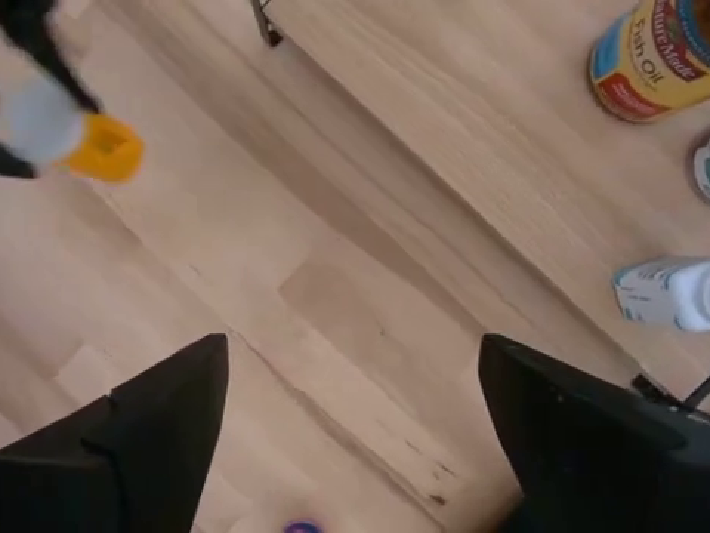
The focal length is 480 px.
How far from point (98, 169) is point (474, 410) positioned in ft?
1.055

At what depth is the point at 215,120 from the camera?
37.7cm

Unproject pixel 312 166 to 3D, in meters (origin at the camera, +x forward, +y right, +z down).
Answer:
(0.382, -0.034, -0.079)

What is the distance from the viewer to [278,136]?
0.380 metres

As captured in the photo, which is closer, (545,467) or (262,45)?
(545,467)

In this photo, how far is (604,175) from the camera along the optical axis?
1.144 feet

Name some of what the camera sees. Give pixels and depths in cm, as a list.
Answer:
- shelf [494, 133]: 34.4 cm
- orange bottle [99, 145]: 25.5 cm

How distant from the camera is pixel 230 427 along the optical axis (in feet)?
1.244

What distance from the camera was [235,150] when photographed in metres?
0.378

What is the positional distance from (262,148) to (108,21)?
0.536 ft

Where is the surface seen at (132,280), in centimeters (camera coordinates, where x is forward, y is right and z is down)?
(37.4, -18.0, 1.1)

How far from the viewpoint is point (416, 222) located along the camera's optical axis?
38.7cm

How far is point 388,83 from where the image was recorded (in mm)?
340

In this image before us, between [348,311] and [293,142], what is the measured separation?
0.463 ft

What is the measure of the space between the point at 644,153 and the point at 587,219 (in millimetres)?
60

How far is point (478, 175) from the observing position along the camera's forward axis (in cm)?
34.4

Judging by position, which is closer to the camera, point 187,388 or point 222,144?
point 187,388

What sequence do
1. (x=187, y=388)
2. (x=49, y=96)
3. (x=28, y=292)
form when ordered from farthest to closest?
(x=28, y=292)
(x=49, y=96)
(x=187, y=388)
